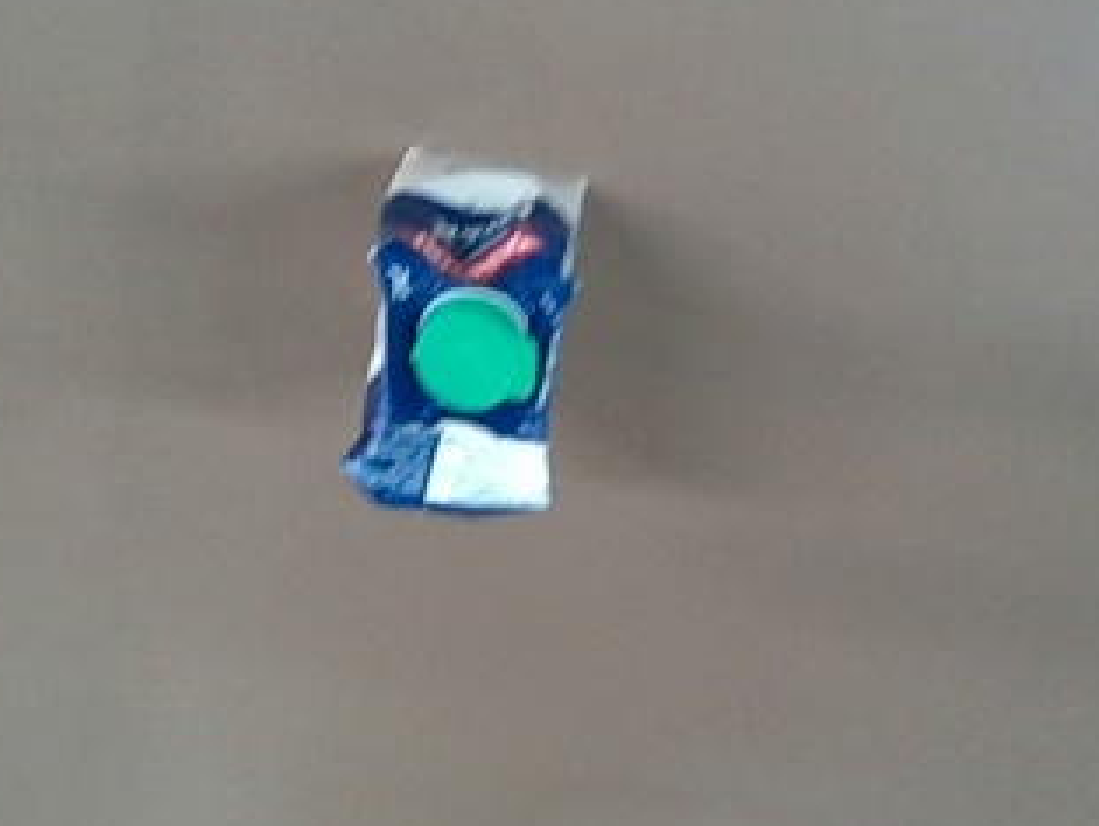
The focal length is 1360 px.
For the green cap, the width is 3.6 cm.
Seen from the camera, the green cap lies at a depth of 38.5 cm.
